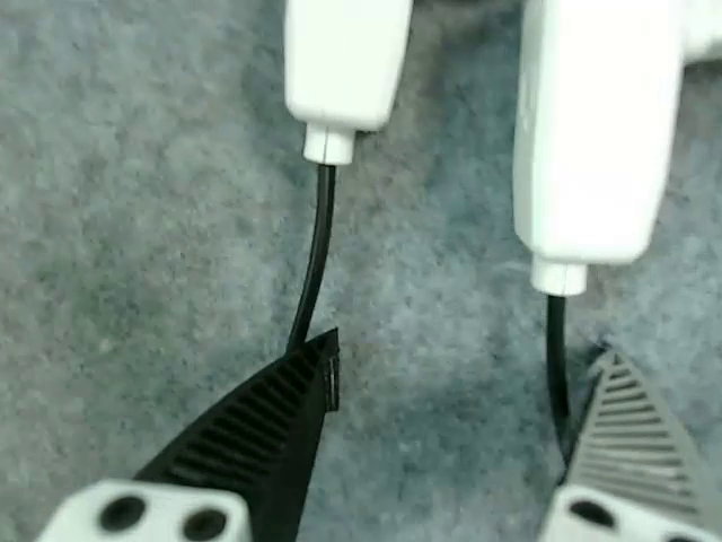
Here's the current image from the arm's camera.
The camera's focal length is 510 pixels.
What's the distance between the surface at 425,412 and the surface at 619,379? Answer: 1.6 inches.
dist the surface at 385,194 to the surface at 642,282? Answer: 2.1 inches.
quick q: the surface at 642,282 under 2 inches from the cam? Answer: No.
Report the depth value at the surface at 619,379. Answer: 3.9 inches.
